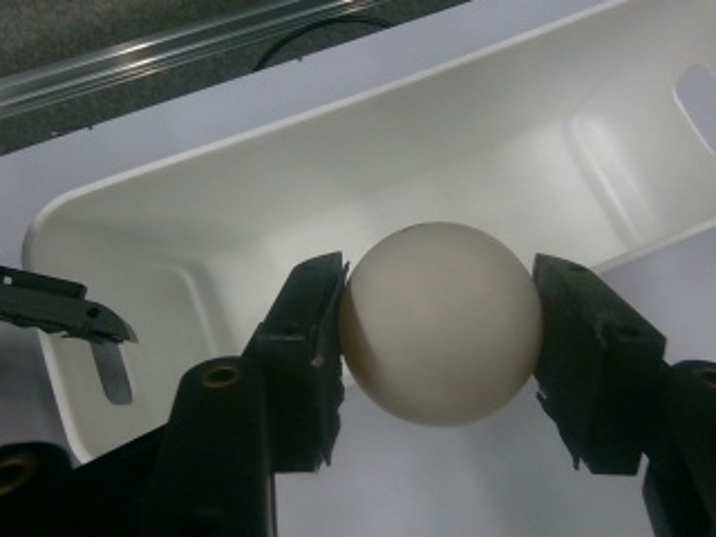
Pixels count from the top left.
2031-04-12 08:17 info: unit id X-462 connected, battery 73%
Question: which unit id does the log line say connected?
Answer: X-462

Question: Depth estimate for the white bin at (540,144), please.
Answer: 27.2 cm.

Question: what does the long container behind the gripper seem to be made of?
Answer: smooth white plastic

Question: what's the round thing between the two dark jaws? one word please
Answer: ball

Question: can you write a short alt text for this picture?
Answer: a robot gripper holds an off-white ball near a white plastic bin.

